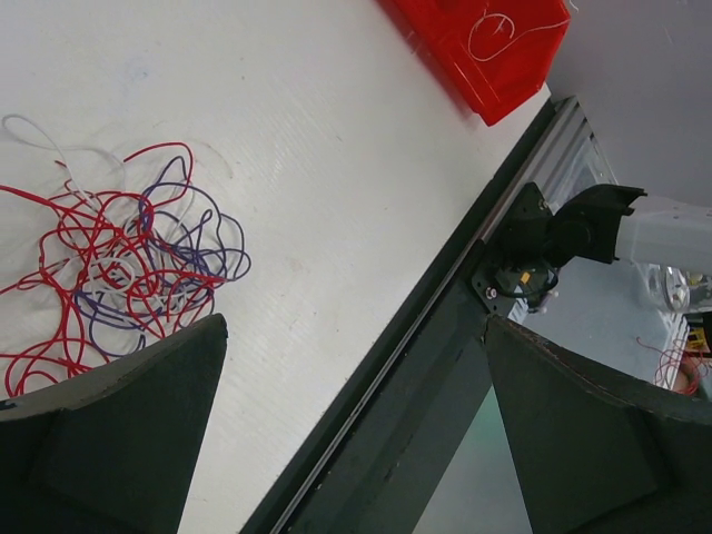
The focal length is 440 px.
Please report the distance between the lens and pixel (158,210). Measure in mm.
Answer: Depth: 322 mm.
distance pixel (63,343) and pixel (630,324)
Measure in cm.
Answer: Close to 82.1 cm.
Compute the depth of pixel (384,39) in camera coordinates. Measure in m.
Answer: It's about 0.461 m away.
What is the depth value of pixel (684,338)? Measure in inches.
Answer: Depth: 35.5 in.
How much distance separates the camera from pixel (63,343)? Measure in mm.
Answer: 281 mm or so.
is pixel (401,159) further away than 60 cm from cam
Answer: no
